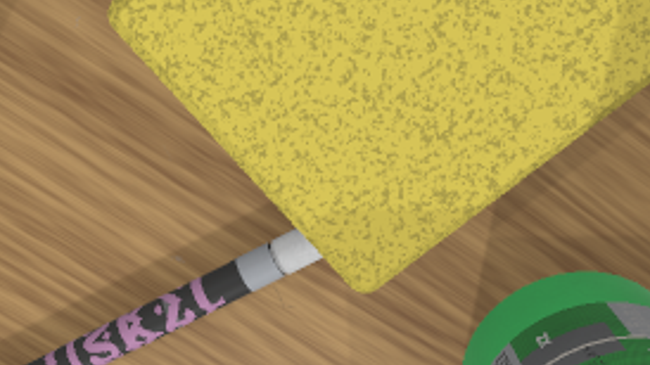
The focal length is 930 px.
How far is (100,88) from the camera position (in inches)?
7.06

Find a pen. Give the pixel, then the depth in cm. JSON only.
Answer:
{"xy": [119, 337], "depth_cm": 18.8}

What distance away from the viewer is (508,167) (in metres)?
0.147

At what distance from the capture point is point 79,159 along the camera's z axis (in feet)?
0.601

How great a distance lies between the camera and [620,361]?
0.162m

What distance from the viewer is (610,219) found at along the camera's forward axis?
0.195 meters

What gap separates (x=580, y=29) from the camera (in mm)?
142

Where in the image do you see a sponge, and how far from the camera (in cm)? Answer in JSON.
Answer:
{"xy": [461, 15], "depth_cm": 14.0}

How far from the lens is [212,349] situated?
198mm
